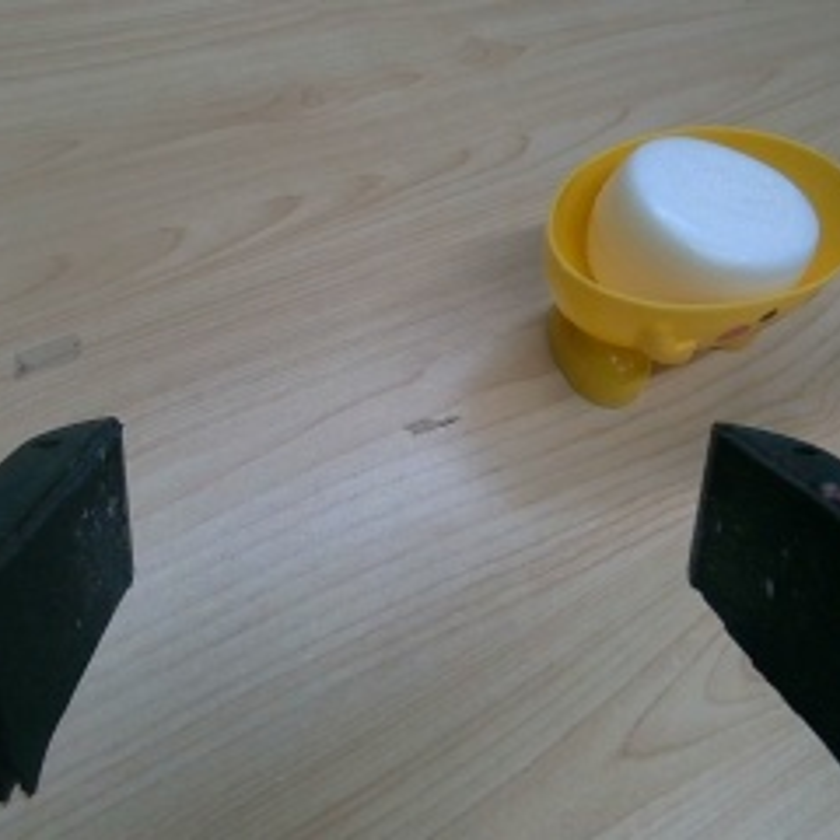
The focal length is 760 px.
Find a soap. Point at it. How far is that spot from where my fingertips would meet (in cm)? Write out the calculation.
Where the fingertips would meet: at (404, 471), depth ≈ 11.4 cm
Soap: at (701, 229), depth ≈ 22.1 cm
Forward = object depth - fingertip depth = 22.1 - 11.4 = 10.7 cm
Right of the fingertips ≈ 9.6 cm
Down from the fingertips ≈ -6.3 cm
Total distance = sqrt(forward^2 + right^2 + down^2) = sqrt(10.7^2 + 9.6^2 + (-6.3)^2) = 15.7 cm
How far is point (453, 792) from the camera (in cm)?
18.6
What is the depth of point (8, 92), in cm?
31.4
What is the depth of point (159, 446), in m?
0.230
